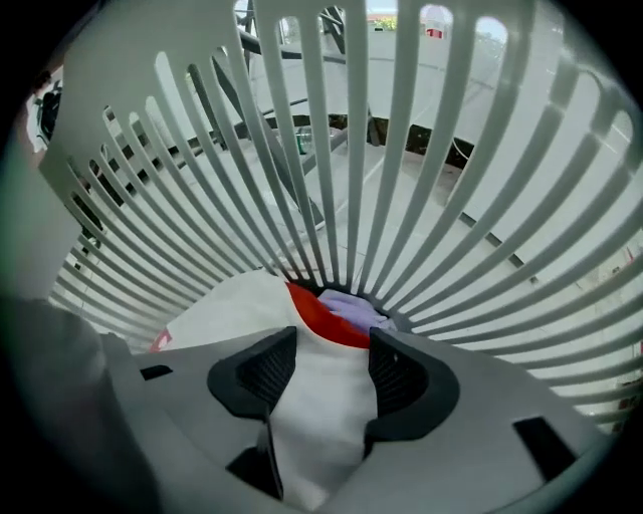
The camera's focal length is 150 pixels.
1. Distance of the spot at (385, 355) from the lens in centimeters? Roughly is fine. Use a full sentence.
The spot at (385, 355) has a depth from the camera of 8 centimetres.
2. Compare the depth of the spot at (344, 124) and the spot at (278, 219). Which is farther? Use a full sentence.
Measured from the camera, the farther of the spot at (344, 124) and the spot at (278, 219) is the spot at (344, 124).
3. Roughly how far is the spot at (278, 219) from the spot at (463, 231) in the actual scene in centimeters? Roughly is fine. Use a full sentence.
Going straight from the spot at (278, 219) to the spot at (463, 231) covers 38 centimetres.
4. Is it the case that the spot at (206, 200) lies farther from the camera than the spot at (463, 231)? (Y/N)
Y
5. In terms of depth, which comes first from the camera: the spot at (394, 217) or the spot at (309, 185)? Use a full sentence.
Checking the spot at (394, 217) against the spot at (309, 185), the one with less depth is the spot at (394, 217).
